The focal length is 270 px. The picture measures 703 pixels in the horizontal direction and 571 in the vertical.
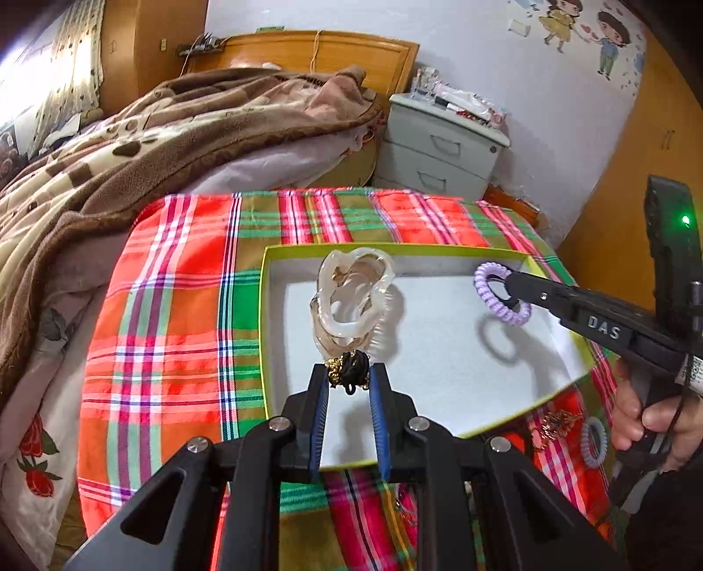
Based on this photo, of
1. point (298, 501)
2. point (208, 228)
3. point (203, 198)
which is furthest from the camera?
point (203, 198)

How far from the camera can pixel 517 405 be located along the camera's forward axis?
172 millimetres

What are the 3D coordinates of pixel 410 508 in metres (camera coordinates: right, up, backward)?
(0.036, -0.120, -0.121)

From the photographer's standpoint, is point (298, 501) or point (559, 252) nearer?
point (298, 501)

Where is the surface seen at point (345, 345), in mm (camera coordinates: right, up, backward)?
(-1, -26, -159)

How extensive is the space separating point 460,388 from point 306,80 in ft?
3.524

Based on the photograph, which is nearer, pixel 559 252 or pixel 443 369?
pixel 443 369

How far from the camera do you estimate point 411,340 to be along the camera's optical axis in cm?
19.4

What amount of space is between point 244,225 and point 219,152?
247mm

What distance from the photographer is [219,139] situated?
38.4 cm

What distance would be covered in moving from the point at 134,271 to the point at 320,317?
182mm

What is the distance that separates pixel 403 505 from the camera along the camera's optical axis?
0.398 feet

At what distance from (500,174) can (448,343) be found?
110.8 centimetres

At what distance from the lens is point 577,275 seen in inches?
36.70

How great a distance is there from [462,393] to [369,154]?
2.744 ft

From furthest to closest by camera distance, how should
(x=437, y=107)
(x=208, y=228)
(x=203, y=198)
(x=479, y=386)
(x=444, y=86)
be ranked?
(x=444, y=86)
(x=437, y=107)
(x=203, y=198)
(x=208, y=228)
(x=479, y=386)

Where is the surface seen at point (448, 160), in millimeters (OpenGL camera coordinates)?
(326, 457, -743)

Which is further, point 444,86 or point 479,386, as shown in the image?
point 444,86

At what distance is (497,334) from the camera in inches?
8.34

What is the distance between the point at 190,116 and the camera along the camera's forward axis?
60.1 cm

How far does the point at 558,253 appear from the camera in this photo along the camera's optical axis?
44.09 inches

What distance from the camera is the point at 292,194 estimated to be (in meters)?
0.290

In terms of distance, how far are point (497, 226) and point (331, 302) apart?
302mm
